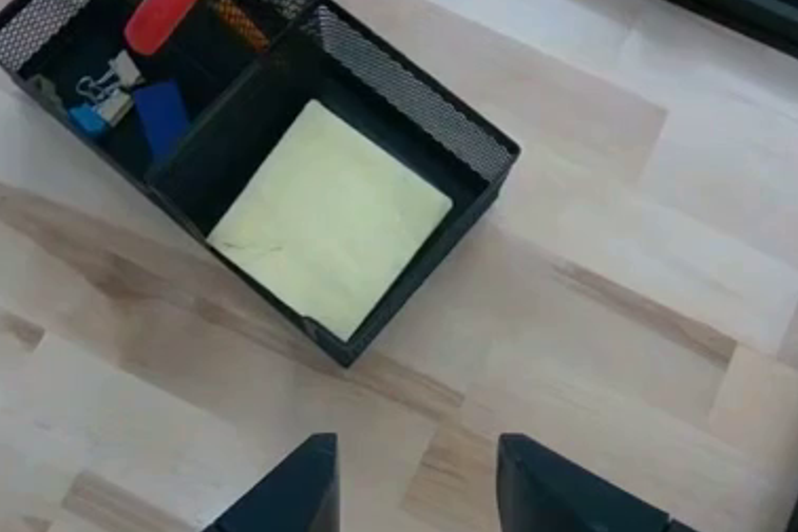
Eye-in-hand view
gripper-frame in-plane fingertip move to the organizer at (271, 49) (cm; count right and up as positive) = [-5.0, 7.0]
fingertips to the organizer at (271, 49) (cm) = 22.1
